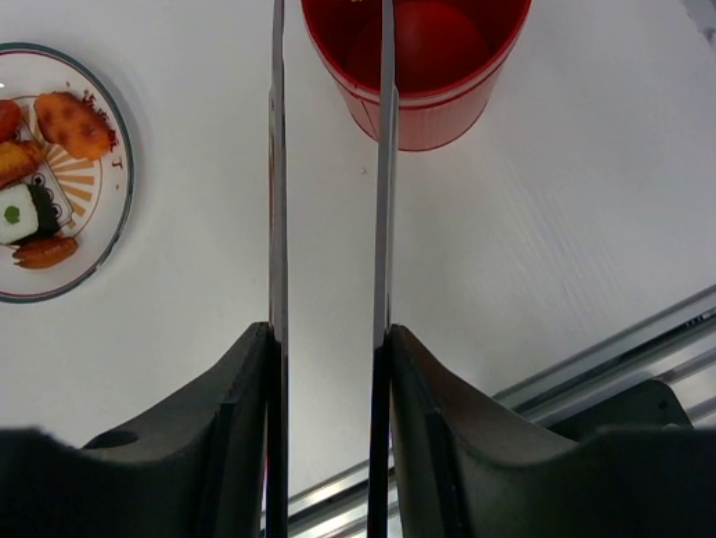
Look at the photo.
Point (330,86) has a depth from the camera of 39.4 cm.
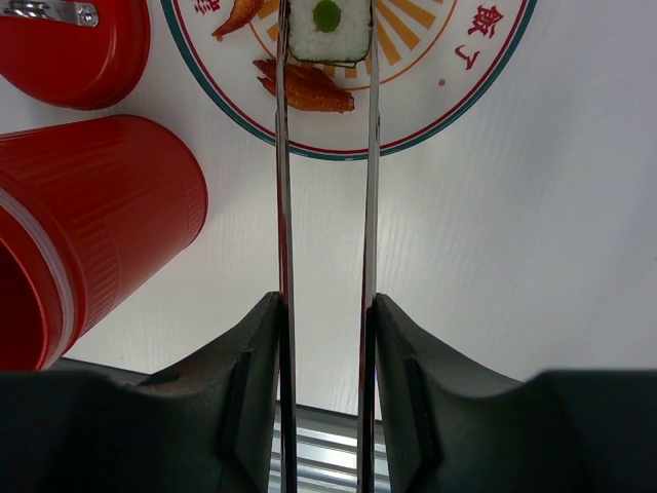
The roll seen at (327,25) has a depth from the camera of 20.3 cm.
